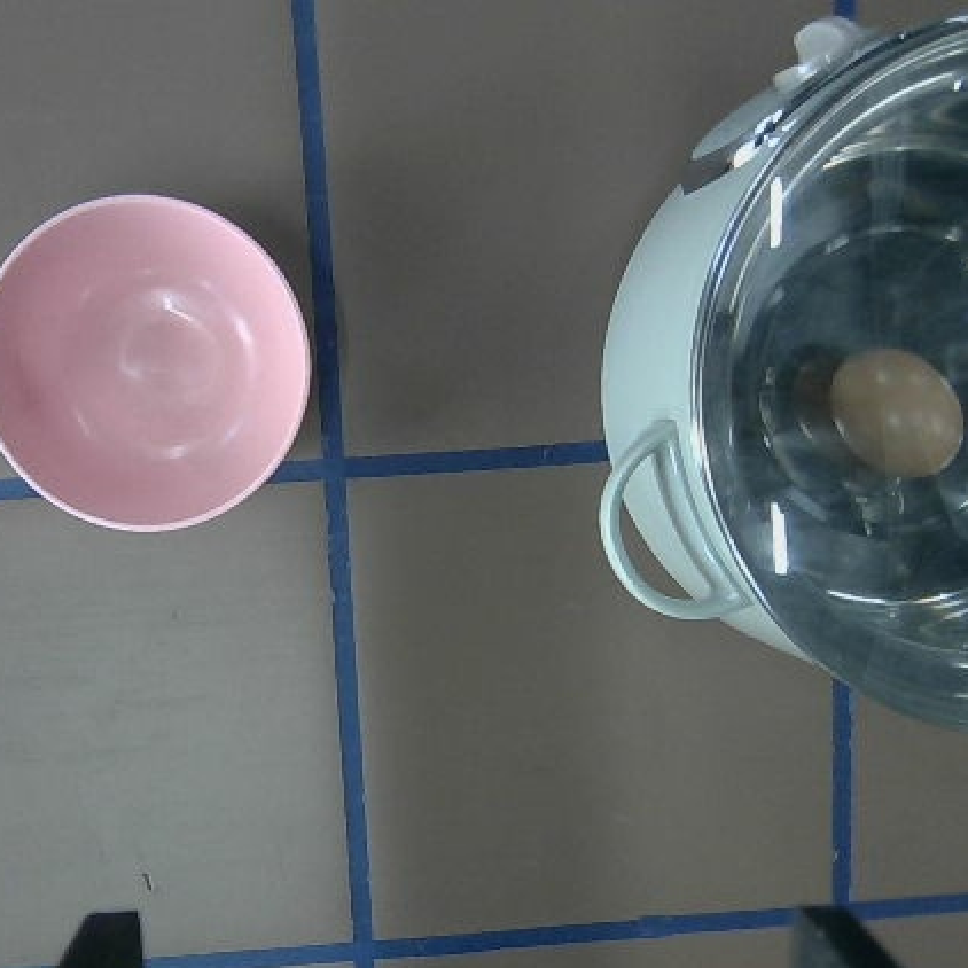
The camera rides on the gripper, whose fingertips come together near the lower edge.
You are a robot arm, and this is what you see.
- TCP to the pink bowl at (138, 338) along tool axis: 13 in
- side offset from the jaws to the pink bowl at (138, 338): Left 5 in
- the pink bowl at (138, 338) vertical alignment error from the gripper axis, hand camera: Up 5 in
